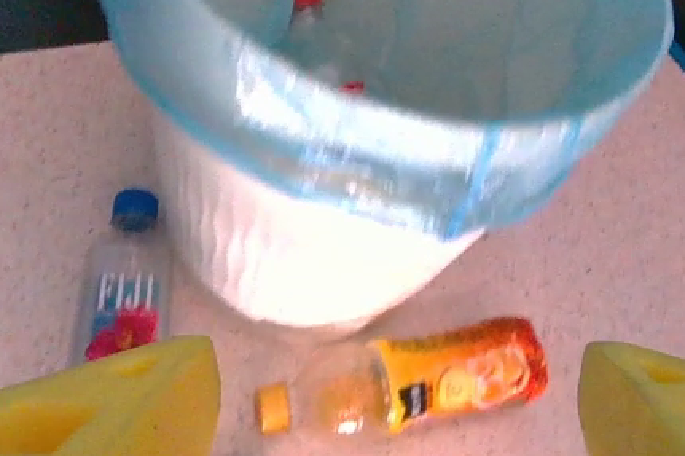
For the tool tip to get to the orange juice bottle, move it 13 mm left, 251 mm down and 219 mm forward.
